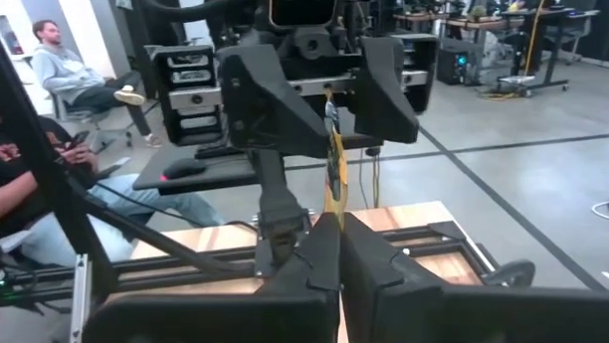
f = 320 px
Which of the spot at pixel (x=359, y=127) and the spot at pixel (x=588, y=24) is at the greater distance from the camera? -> the spot at pixel (x=588, y=24)
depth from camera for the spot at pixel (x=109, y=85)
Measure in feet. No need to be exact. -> around 11 feet
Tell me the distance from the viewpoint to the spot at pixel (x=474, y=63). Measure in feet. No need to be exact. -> around 15 feet
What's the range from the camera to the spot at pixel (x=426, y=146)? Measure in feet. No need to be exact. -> around 10 feet
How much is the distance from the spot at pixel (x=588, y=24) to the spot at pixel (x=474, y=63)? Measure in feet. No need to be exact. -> around 6 feet
